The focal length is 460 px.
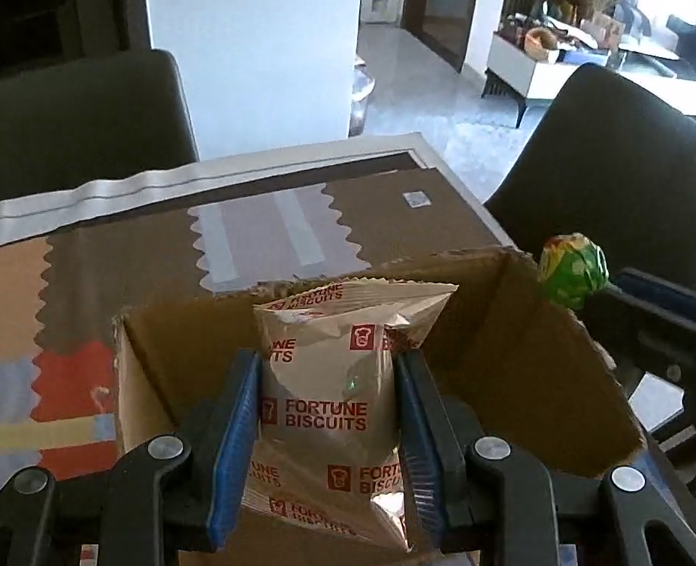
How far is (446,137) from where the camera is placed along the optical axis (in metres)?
2.046

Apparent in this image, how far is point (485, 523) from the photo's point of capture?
0.227 ft

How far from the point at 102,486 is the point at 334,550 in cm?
25.1

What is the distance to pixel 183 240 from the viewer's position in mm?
457

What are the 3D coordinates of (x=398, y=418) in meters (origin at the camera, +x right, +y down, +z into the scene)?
(0.013, 0.034, 0.113)

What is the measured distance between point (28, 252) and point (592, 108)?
82.5 cm

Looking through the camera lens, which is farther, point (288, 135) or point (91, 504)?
point (288, 135)

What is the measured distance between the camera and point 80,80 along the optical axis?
0.526 metres

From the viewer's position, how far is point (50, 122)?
0.529 m

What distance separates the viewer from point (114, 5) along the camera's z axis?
0.995 meters

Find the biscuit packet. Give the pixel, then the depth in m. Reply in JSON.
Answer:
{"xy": [334, 396], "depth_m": 0.110}

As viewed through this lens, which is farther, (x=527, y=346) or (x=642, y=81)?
(x=642, y=81)

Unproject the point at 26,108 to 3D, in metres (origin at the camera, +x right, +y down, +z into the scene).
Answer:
(-0.458, -0.240, 0.508)

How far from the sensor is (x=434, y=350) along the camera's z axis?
324 millimetres

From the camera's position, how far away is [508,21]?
2.022m

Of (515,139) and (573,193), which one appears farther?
(515,139)

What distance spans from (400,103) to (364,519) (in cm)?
237.3

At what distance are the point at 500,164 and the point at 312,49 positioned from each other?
3.567 ft
